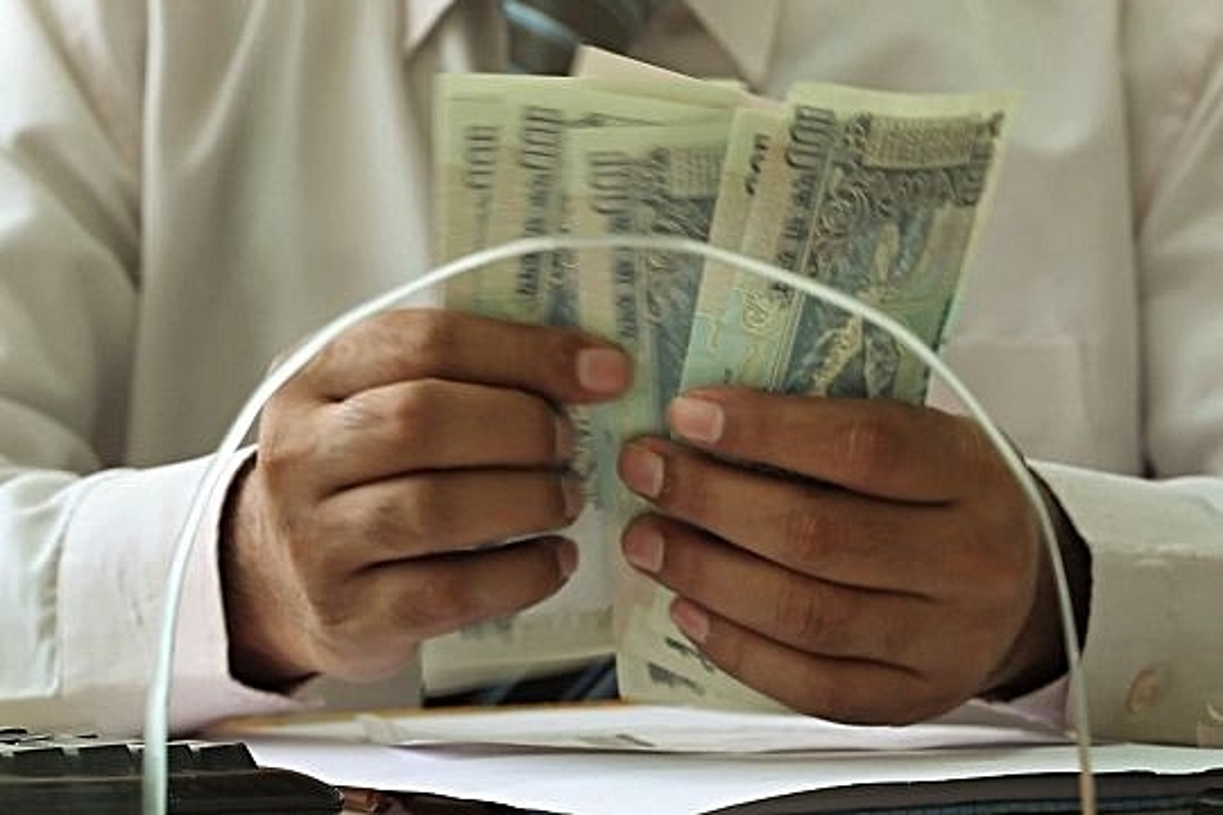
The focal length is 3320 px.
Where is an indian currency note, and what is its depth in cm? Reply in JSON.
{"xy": [852, 241], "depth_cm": 75.9}
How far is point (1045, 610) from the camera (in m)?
0.86
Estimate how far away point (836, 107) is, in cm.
74.4
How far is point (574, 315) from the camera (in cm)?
77.4
